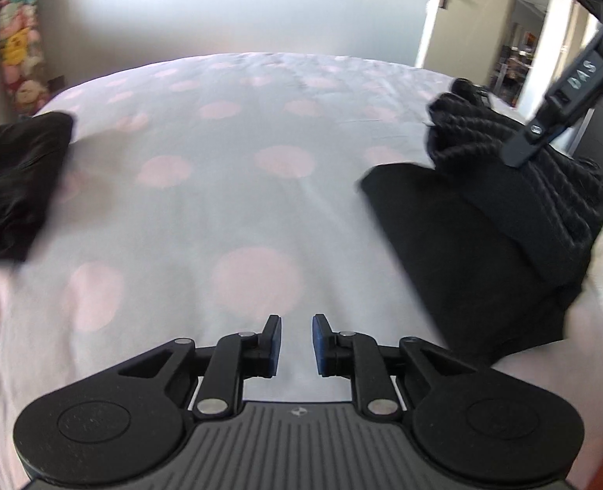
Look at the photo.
pixel <80, 391> distance from viewpoint = 5.2 centimetres
estimated depth of pixel <460, 251> = 25.9 centimetres
line length pixel <440, 430> to pixel <104, 294> = 26.6 centimetres
pixel <440, 430> depth value = 4.8 centimetres
pixel <104, 294> distance from lens = 21.7 centimetres
